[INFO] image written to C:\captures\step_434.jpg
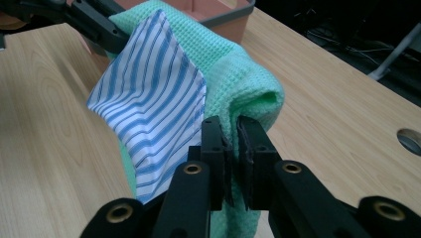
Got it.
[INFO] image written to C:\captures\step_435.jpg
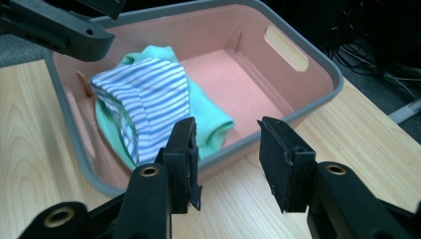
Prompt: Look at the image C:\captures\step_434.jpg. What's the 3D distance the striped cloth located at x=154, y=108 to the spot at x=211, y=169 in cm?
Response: 8.0

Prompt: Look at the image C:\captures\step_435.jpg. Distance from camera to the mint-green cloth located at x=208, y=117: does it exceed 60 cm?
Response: No

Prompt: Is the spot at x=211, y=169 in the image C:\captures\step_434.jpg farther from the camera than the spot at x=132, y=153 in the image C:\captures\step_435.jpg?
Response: No

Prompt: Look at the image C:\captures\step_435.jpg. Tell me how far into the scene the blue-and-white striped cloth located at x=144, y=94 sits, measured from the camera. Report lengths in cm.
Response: 25.6

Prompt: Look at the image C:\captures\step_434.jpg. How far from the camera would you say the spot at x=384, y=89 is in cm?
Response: 38.2

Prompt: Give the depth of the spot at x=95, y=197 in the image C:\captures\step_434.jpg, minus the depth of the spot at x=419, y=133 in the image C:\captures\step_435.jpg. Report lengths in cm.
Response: -105.1

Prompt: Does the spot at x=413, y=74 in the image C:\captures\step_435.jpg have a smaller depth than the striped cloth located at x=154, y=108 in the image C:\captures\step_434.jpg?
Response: No

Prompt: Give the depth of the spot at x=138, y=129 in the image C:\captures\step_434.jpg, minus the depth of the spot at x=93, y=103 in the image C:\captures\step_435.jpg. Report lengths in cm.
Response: -13.3

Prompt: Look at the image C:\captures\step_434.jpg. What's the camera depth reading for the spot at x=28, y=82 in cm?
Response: 31.9

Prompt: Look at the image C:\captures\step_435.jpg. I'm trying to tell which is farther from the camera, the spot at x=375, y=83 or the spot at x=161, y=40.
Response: spot at x=375, y=83

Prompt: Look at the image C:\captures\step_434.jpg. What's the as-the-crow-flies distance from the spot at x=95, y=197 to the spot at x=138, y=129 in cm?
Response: 14.5

